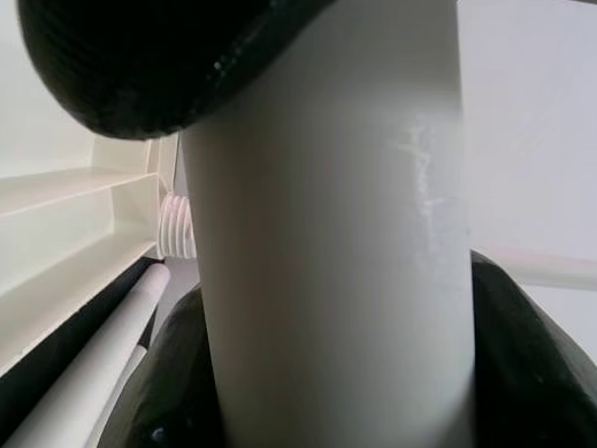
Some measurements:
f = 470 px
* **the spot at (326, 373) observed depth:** 5.4 centimeters
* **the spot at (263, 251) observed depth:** 5.4 centimeters
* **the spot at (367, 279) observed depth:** 5.3 centimeters
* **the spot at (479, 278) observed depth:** 7.0 centimeters
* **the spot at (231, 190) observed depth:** 5.6 centimeters
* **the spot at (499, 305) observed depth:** 6.4 centimeters
